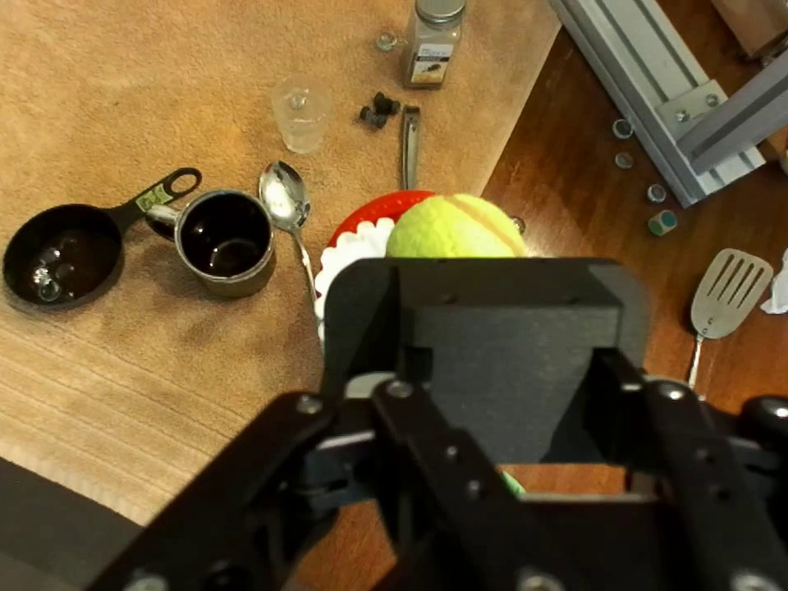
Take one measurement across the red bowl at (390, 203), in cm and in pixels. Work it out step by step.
Real size ≈ 7.8 cm
Edge pixels: (337, 228), (432, 192)
Size in pixels = √((432 - 337)² + (228 - 192)²) = 102 px
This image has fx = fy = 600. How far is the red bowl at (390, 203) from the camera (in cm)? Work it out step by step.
Depth = focal length · real size / size in pixels = 600 · 7.8 / 102 = 45.9 cm
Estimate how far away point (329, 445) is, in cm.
11.3
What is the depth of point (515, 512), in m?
0.08
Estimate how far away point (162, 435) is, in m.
0.49
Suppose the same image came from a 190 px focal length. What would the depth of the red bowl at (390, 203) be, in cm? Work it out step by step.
Depth = focal length · real size / size in pixels = 190 · 7.8 / 102 = 14.5 cm
